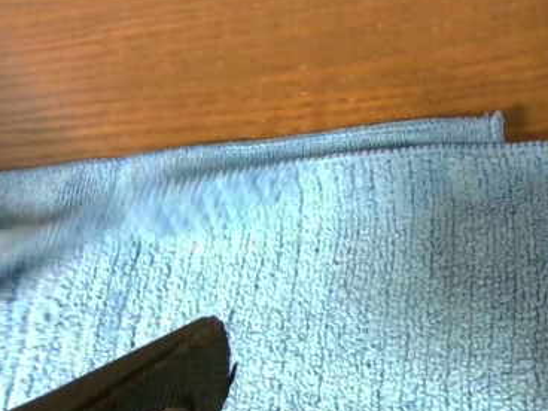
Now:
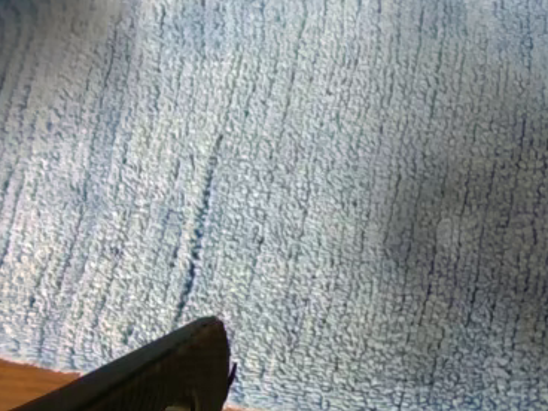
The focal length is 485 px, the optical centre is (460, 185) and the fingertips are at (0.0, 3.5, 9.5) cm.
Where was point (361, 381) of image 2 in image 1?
out of view
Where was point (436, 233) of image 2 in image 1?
[447, 385]
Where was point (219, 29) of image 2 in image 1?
[223, 210]
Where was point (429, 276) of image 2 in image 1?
out of view
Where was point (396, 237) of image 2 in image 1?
[411, 393]
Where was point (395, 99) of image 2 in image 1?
[397, 263]
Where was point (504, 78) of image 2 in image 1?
[492, 238]
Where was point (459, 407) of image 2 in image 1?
out of view
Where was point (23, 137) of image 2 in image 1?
[12, 331]
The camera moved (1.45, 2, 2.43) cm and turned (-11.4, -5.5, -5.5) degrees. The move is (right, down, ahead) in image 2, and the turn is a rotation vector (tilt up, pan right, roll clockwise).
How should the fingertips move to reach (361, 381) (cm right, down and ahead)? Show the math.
Match in image 1: out of view, so can't triangulate
Estimated depth ≈ 14.9 cm
Right of the camera = (x - centre x) × depth / focal length = (361 - 460) × 14.9 / 485 = -3.0 cm
Down from the camera = (y - centre y) × depth / focal length = (381 - 185) × 14.9 / 485 = 6.0 cm
From the fingertips = (right, down, depth) - fingertips = (-3.0, 6.0, 14.9) - (0.0, 3.5, 9.5) = (-3.0, 2.5, 5.4) cm
Between the fingers? no
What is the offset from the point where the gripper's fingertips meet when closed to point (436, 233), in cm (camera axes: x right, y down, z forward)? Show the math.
Match in image 1: (447, 385)
Lens distortion: small
With the camera's turn undone = (447, 385) rotated by (11.4, 5.5, 5.5) degrees = (480, 280)
Shift in y = 280 - 233 = 47 px
Pixels from centre = 280 - 185 = 95 px
Depth = (focal length × move down - pixels from centre × move ahead) / shift = (485 × 2 - 95 × 2.43) / 47 = (970 - 230.85) / 47 = 739.15 / 47 = 15.7 cm
Right of the camera = (x - centre x) × depth / focal length = (436 - 460) × 15.7 / 485 = -0.8 cm
Down from the camera = (y - centre y) × depth / focal length = (233 - 185) × 15.7 / 485 = 1.6 cm
From the fingertips = (right, down, depth) - fingertips = (-0.8, 1.6, 15.7) - (0.0, 3.5, 9.5) = (-0.8, -1.9, 6.2) cm
Between the fingers? no
